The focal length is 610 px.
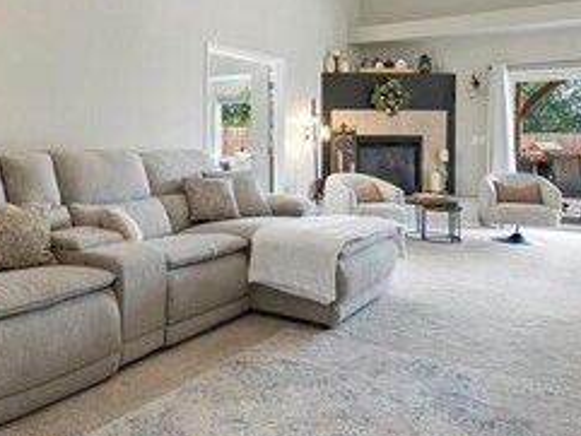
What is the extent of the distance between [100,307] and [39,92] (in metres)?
1.85

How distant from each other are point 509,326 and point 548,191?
3.48 metres

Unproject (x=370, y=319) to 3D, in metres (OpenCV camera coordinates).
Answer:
(0.45, 0.62, 4.19)

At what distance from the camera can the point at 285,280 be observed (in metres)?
3.93

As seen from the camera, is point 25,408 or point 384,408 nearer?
point 25,408

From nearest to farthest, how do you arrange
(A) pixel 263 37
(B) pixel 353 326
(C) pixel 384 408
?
(C) pixel 384 408 → (B) pixel 353 326 → (A) pixel 263 37

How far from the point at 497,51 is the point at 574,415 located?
632 centimetres

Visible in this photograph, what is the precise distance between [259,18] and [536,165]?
13.8ft

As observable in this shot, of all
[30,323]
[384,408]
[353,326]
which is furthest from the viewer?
[353,326]

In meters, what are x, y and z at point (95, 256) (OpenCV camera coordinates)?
(-1.00, 0.20, 2.98)

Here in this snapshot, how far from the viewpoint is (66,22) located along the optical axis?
4010 millimetres

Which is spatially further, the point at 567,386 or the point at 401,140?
the point at 401,140

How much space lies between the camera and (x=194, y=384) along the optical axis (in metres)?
2.97

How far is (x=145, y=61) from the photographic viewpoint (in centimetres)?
486

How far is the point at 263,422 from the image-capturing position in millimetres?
2664

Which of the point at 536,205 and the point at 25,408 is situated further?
the point at 536,205

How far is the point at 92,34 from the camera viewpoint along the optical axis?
4268mm

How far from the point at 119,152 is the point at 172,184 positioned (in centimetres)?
57

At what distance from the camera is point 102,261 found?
2.97m

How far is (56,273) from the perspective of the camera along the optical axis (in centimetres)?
269

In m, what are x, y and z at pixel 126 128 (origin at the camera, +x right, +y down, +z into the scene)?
(-1.35, -0.73, 4.74)

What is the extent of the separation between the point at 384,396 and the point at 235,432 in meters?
0.79

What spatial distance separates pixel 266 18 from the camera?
21.6ft
